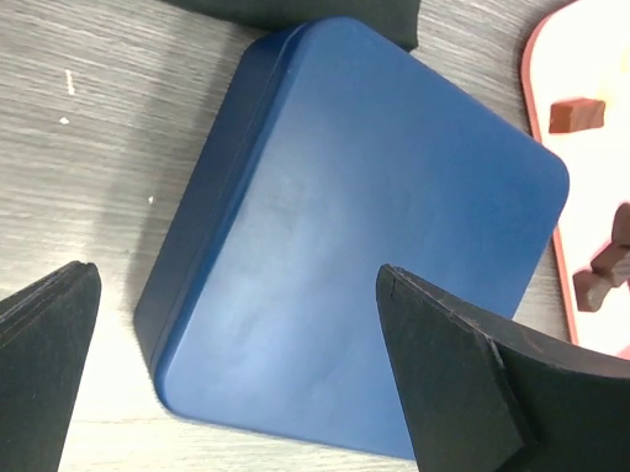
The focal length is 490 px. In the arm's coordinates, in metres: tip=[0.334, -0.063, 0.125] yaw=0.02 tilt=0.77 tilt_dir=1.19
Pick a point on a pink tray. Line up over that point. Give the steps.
Pink tray: at (582, 52)
Going straight down, the gripper lands at: (183, 230)
Error right in the picture ~ 0.284 m
Error up in the picture ~ 0.095 m
Picture right, in the arm's axes = (cos(yaw), sin(yaw)) = (cos(0.02), sin(0.02)) = (1.000, 0.020)
Picture up, in the arm's axes = (-sin(yaw), cos(yaw)) = (-0.020, 1.000)
Move = error right * picture right + error up * picture up = 0.284 * (1.000, 0.020) + 0.095 * (-0.020, 1.000) = (0.282, 0.101) m
Target = tip + move = (0.334, -0.063) + (0.282, 0.101) = (0.616, 0.038) m
Length of the move = sqrt(0.282**2 + 0.101**2) = 0.300 m
Lined up before moving (within 0.02 m)? 0.300 >= 0.02, so no
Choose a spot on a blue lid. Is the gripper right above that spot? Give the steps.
Blue lid: at (379, 165)
Going straight down, the gripper lands at: (183, 230)
Error right in the picture ~ 0.080 m
Error up in the picture ~ 0.028 m
Picture right, in the arm's axes = (cos(yaw), sin(yaw)) = (cos(0.02), sin(0.02)) = (1.000, 0.020)
Picture up, in the arm's axes = (-sin(yaw), cos(yaw)) = (-0.020, 1.000)
Move = error right * picture right + error up * picture up = 0.080 * (1.000, 0.020) + 0.028 * (-0.020, 1.000) = (0.079, 0.030) m
Target = tip + move = (0.334, -0.063) + (0.079, 0.030) = (0.413, -0.033) m
Length of the move = sqrt(0.079**2 + 0.030**2) = 0.085 m
Lined up (within 0.02 m)? 0.085 >= 0.02, so no
